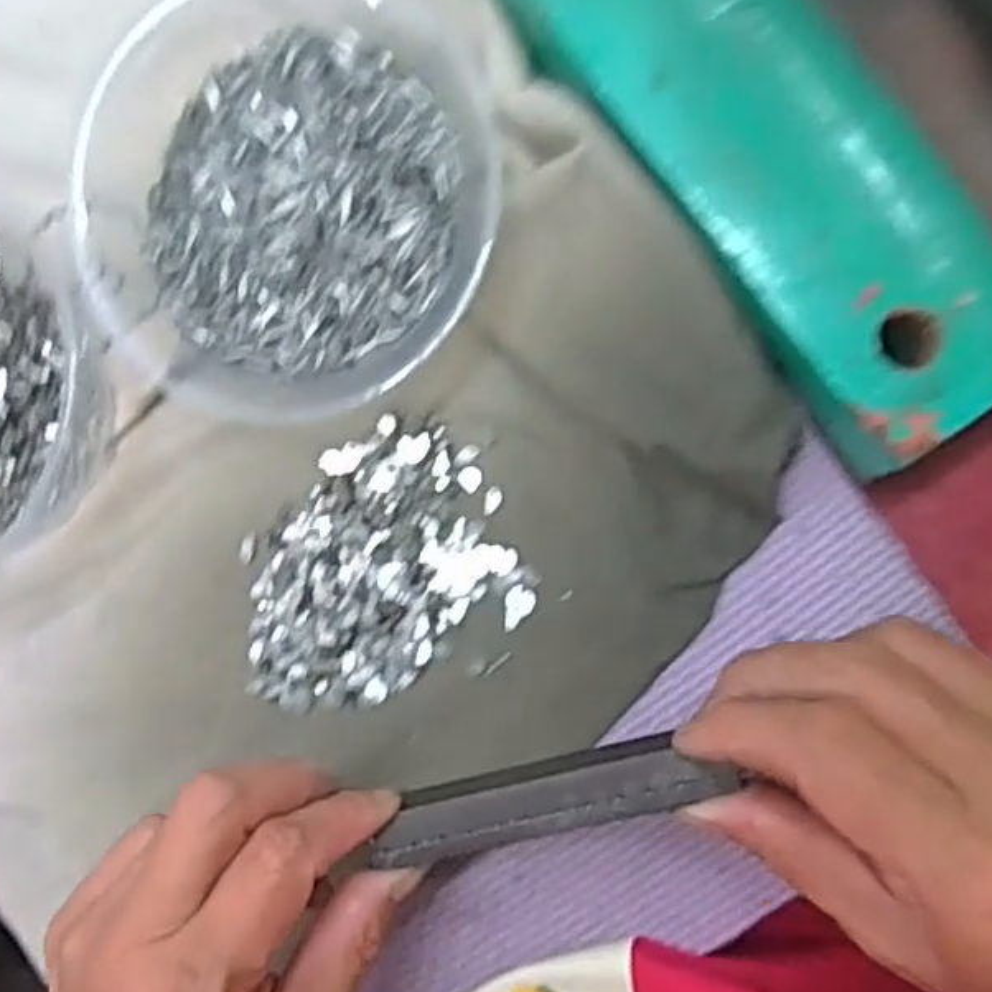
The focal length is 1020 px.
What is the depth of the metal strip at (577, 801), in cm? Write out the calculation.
Opposite edges: (364, 859), (737, 770)
Real size ≈ 9.9 cm
Apparent size = √((737 − 364)² + (859 − 770)²) = 383 px
Depth = focal length × real size ÷ apparent size = 1020 × 9.9 ÷ 383 = 26.4 cm
